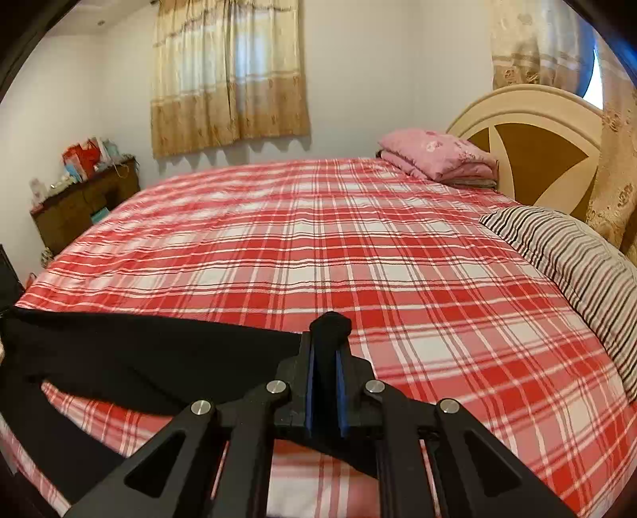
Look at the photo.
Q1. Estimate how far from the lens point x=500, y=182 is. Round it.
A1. Around 34 in

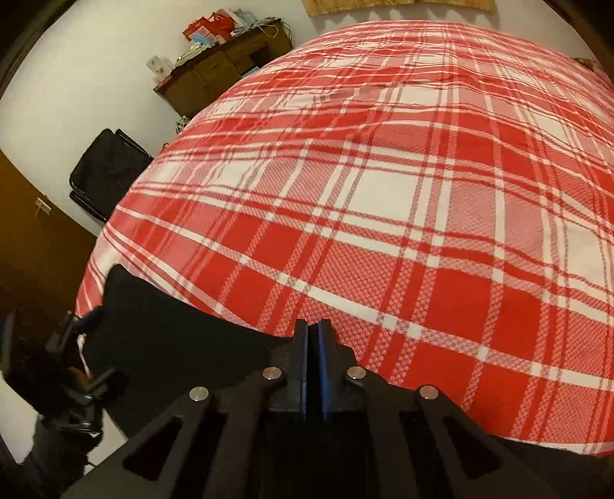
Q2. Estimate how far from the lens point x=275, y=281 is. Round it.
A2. Around 6 in

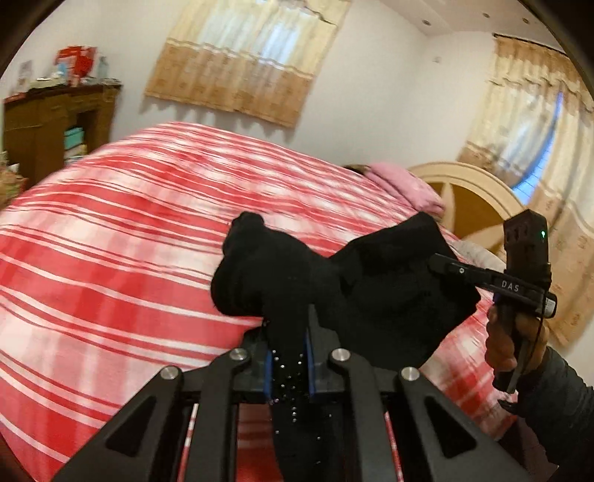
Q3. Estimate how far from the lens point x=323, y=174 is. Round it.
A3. Around 42 in

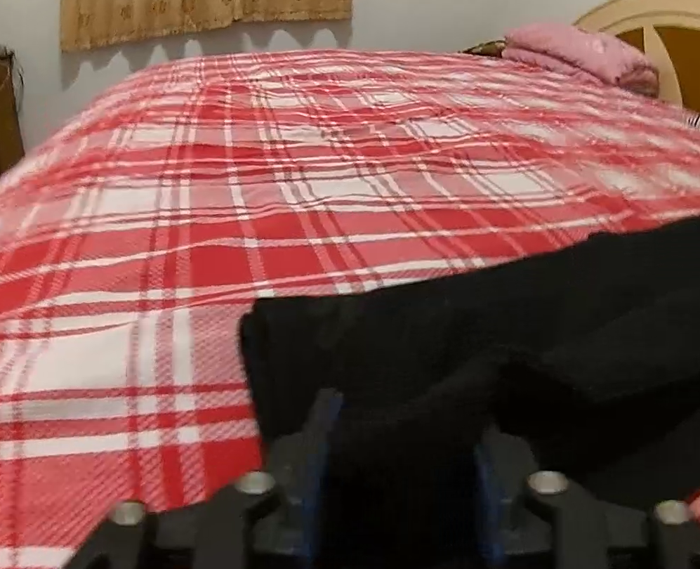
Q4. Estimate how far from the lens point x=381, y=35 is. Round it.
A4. Around 84 in

